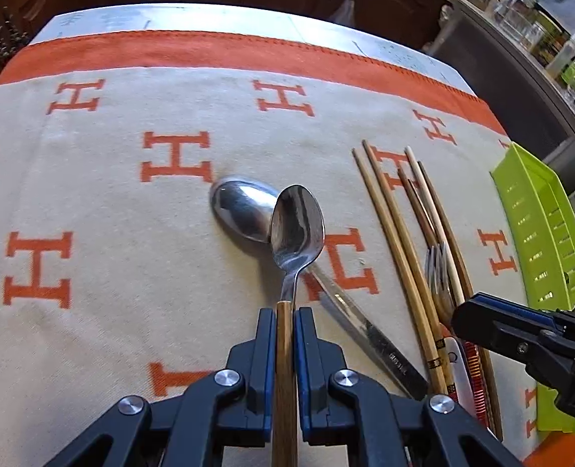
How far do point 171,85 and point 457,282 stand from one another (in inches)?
10.27

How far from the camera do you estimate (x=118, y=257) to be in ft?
0.477

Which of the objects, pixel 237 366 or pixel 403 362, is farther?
pixel 403 362

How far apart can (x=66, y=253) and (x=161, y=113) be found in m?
0.121

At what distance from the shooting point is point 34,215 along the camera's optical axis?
13.9 cm

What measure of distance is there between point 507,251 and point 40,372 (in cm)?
36.2

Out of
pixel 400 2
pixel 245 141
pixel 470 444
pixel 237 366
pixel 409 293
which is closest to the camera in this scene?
pixel 470 444

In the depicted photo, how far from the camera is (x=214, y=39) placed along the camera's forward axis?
266mm

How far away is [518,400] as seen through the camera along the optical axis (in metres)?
0.169

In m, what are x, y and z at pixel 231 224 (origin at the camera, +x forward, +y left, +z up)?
(0.169, 0.031, 0.005)

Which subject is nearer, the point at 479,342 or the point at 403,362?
the point at 479,342

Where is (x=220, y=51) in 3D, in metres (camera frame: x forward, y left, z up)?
(0.257, 0.063, 0.176)

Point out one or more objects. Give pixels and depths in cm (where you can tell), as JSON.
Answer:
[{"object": "cluttered counter", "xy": [557, 46]}, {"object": "fork", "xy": [440, 274], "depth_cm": 19.1}, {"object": "green tray", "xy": [542, 262], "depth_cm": 21.0}, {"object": "wooden-handled spoon", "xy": [296, 227], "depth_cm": 14.8}]

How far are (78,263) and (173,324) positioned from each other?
6.2 centimetres

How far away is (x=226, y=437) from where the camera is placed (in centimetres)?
6.5

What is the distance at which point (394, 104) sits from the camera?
0.292m

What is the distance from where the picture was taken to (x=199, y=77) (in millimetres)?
230

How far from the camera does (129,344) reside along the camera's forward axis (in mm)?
128
